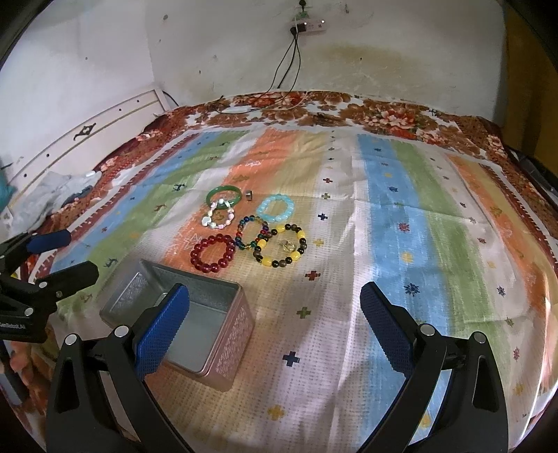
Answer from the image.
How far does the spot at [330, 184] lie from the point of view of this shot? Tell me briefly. 420 mm from the camera.
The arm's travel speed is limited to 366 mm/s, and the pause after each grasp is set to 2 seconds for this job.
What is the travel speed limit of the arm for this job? The travel speed limit of the arm is 366 mm/s.
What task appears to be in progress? The task appears to be picking up the beaded bracelets and placing them in the grey container.
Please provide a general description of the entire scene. Several beaded bracelets in various colours lie on a bed or similar surface covered with a striped, patterned cloth. A grey container with a reddish-brown exterior stands nearby, and black gripper fingers with blue bands are visible at the lower part of the view. A pale wall and a patterned, ruffled border appear in the background.
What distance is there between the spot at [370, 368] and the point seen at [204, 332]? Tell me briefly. They're about 184 mm apart.
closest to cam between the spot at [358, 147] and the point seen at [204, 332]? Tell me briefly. The point seen at [204, 332] is closest.
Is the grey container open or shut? The grey container is open at the top.
